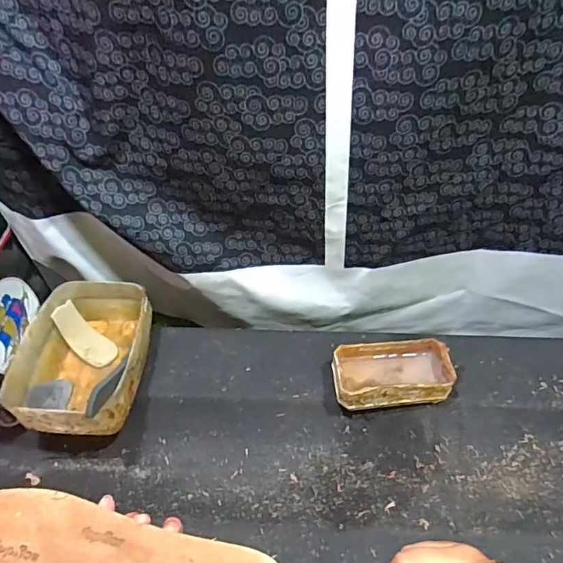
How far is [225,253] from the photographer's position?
29.13 inches

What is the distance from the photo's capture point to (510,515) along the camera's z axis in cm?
45.0

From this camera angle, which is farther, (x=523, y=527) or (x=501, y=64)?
(x=501, y=64)

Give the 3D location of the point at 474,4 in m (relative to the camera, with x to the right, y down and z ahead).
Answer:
(0.189, -0.267, 0.504)

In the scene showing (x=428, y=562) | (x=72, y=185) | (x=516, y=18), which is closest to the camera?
(x=428, y=562)

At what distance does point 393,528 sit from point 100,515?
27.8 centimetres

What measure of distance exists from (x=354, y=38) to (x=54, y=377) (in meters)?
0.50

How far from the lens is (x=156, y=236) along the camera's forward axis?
2.317ft

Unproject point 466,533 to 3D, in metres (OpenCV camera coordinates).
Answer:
(0.176, 0.239, 0.427)

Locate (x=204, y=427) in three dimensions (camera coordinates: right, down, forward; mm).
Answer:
(-90, 171, 540)

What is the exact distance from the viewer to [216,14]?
506 mm

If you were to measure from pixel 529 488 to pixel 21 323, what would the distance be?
575 mm

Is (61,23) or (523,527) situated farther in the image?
(61,23)

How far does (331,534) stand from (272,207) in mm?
426

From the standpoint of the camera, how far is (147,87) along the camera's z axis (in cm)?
59.2

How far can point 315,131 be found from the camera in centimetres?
59.3

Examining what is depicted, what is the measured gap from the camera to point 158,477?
0.51 metres

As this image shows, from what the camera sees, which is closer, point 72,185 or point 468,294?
point 72,185

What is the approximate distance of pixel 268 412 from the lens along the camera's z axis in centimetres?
53.6

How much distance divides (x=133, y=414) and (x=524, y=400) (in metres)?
0.44

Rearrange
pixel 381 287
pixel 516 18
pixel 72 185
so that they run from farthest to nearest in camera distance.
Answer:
pixel 381 287 → pixel 72 185 → pixel 516 18

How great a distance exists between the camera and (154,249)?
71.1 centimetres

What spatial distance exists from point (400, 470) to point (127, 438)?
0.31m
